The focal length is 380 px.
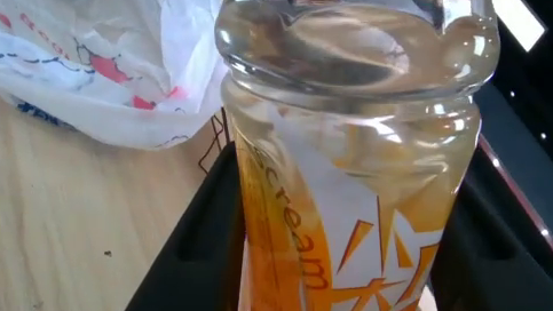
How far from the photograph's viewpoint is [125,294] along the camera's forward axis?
255mm

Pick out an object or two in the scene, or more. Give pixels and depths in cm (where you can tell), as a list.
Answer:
- bag (78,50): 38.4 cm
- bottle (347,209)

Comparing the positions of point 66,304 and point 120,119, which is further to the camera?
point 120,119

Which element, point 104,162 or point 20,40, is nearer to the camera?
point 20,40

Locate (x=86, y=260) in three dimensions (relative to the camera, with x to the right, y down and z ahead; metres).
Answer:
(-0.120, 0.066, 0.244)

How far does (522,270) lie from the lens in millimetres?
72

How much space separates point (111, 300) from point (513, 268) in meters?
0.238

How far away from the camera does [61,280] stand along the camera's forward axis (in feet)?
0.723

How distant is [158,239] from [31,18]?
223 mm

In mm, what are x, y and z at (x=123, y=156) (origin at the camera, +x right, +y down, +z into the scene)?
(-138, 1, 348)

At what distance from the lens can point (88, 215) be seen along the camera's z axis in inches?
10.56

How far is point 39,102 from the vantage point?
10.13 inches

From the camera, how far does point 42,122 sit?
28.2 centimetres

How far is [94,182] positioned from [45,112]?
6.0 cm

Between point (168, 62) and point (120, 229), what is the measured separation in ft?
0.660

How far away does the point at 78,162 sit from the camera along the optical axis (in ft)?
0.953

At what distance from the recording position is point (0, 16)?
30.8 centimetres

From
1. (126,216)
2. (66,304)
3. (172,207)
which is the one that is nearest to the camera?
(66,304)
